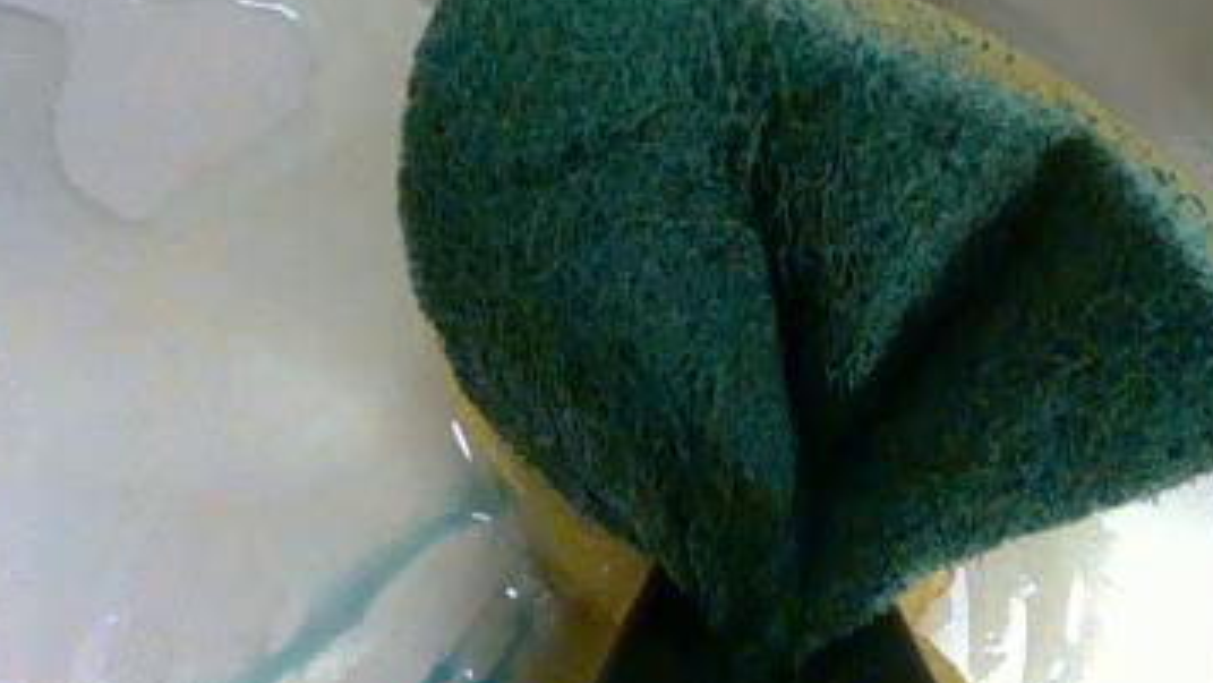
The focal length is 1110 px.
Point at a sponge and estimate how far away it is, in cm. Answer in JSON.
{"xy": [857, 317], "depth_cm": 7.6}
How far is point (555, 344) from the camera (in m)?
0.077
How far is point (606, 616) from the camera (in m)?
0.106
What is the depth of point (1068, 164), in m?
0.072
